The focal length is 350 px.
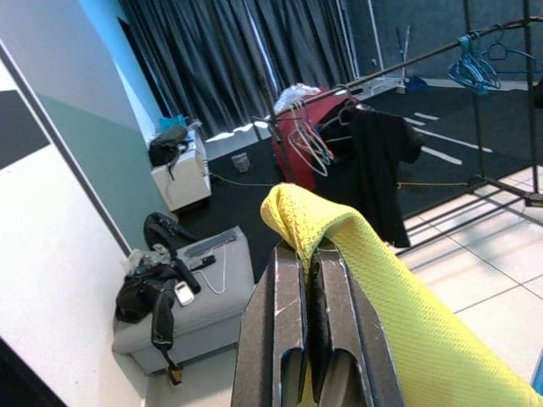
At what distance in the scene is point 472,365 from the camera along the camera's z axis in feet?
0.347

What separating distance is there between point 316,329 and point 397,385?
0.019m

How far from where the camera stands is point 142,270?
1342 mm

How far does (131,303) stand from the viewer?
116.4cm

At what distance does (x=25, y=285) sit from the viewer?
0.873 metres

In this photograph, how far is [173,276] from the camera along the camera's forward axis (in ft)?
4.289

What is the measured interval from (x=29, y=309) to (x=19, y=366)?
138 millimetres

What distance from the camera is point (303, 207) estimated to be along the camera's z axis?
3.87 inches

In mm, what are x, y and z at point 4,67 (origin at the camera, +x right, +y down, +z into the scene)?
(-885, -444, 1129)

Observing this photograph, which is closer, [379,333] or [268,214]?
[379,333]

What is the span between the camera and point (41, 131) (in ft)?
3.928

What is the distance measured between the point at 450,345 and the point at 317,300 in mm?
56

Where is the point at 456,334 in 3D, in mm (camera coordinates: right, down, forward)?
(58, 42, 109)

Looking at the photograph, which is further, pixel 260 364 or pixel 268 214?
pixel 268 214

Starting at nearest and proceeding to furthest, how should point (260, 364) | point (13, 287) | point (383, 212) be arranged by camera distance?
point (260, 364) → point (13, 287) → point (383, 212)

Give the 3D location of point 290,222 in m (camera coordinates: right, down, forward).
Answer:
(0.004, 0.005, 0.095)

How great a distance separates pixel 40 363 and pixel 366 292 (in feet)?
3.322

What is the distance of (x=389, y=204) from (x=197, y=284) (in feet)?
2.386

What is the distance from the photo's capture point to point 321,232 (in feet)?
0.309

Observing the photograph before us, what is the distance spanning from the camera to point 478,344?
0.365ft

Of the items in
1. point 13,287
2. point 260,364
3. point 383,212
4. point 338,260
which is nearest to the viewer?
point 260,364

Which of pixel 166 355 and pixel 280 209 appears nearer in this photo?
pixel 280 209

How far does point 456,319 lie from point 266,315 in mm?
75
